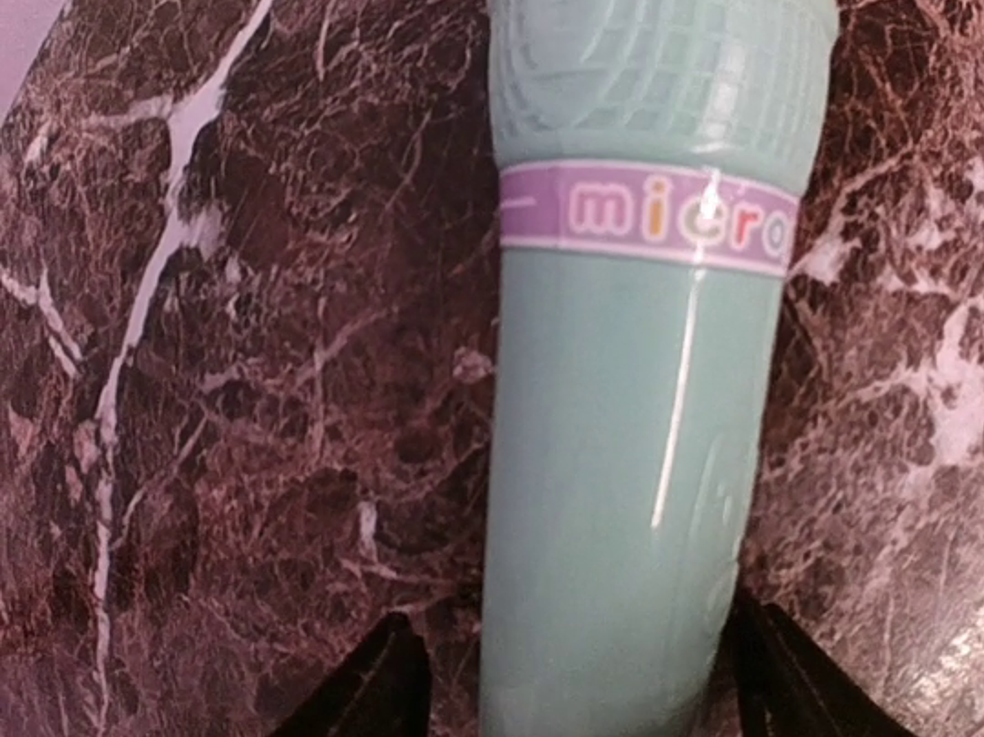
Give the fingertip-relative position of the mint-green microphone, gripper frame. 0.1 cm to the right, 9.0 cm up, 0.9 cm forward.
